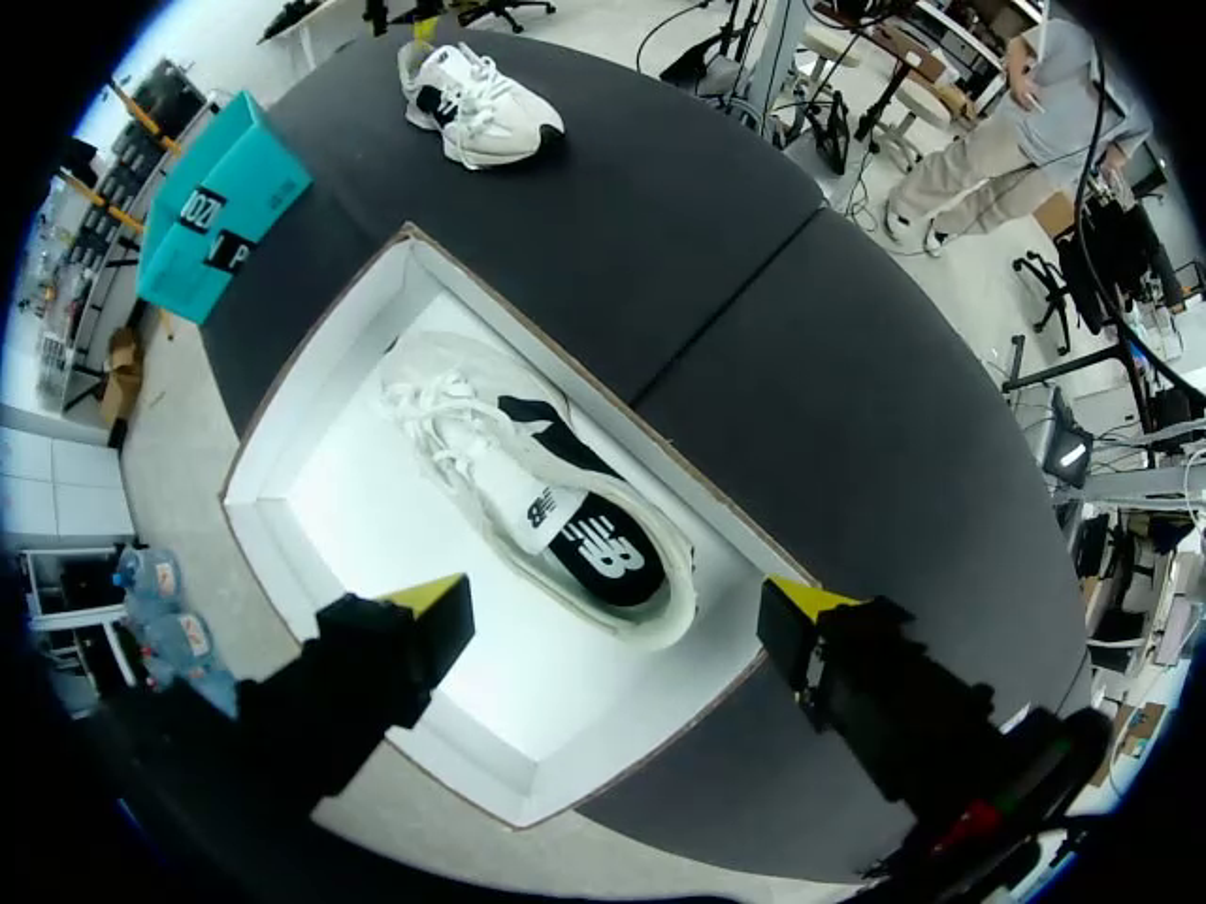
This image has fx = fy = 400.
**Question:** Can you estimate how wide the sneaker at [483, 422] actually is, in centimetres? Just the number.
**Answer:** 8.3

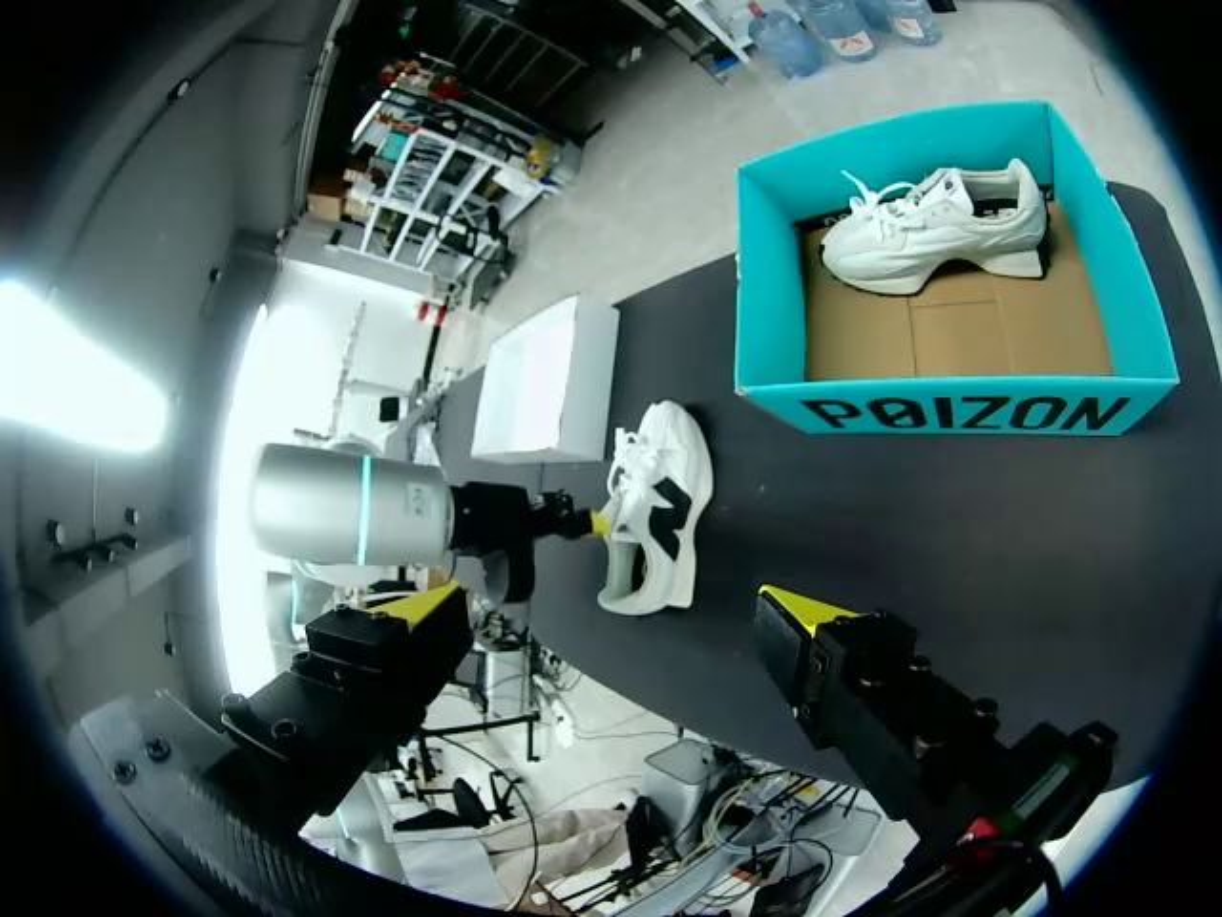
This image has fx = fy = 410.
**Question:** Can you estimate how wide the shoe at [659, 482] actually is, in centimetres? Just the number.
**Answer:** 11.8

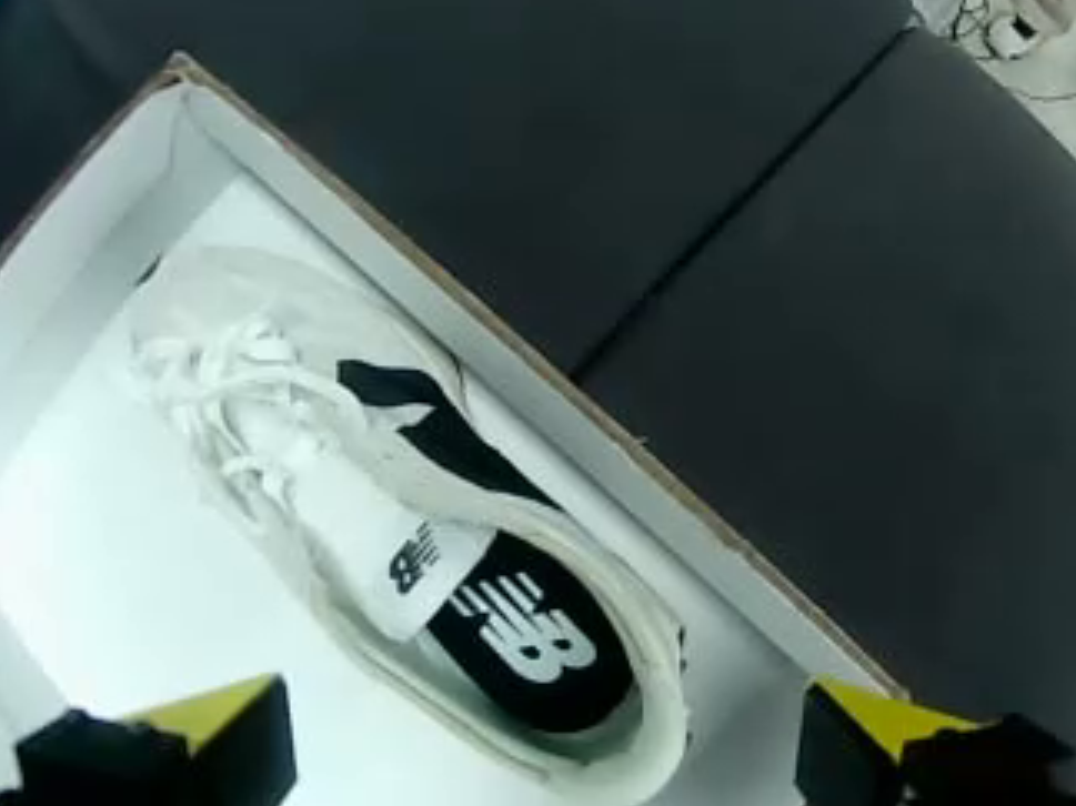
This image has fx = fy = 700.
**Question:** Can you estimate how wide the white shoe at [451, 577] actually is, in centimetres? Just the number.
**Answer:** 8.3

